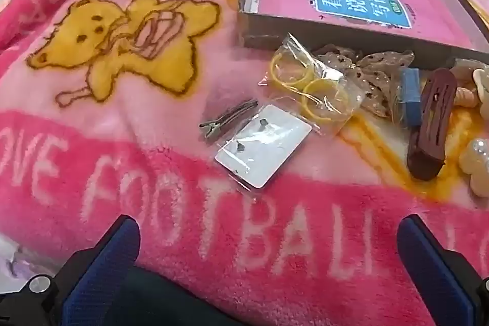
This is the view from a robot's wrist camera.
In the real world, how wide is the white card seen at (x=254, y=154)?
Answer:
3.8 centimetres
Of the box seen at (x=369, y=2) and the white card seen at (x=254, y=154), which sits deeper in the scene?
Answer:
The box
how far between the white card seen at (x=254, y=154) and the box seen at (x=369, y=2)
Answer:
27.6 centimetres
